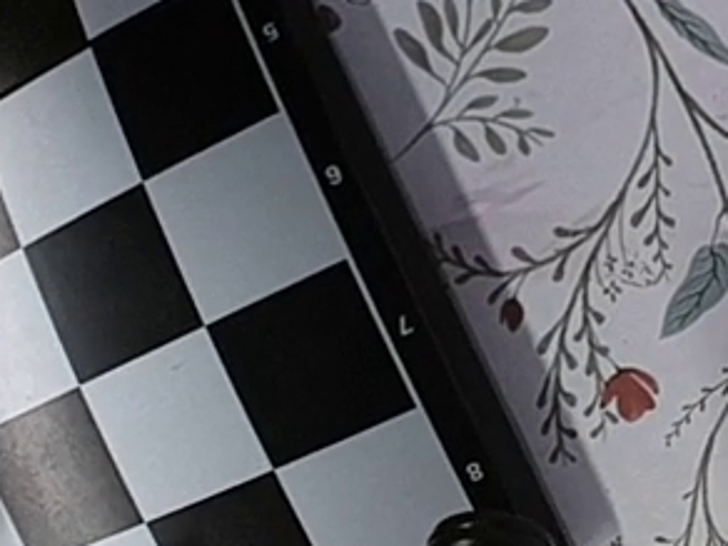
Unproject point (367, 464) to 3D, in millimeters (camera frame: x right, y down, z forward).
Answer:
(0, 37, 164)

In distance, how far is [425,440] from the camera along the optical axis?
0.16 metres

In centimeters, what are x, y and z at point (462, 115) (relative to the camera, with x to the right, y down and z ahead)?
(2.1, -3.3, 17.5)

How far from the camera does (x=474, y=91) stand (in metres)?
0.17

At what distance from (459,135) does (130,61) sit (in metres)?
0.07

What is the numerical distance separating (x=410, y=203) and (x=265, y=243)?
3.2cm

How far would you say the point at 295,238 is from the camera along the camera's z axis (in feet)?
0.54

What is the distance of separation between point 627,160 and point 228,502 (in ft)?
0.36

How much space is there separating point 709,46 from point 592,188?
4.1cm

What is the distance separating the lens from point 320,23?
164 mm

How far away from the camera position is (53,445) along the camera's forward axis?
173mm

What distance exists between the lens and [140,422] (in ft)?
0.56

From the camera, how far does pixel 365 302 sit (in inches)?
6.41

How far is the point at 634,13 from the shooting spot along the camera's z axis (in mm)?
170

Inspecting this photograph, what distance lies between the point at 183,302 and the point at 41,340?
1.34 inches

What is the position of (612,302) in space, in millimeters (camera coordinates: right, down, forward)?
(52, 7, 172)

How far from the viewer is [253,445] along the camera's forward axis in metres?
0.17
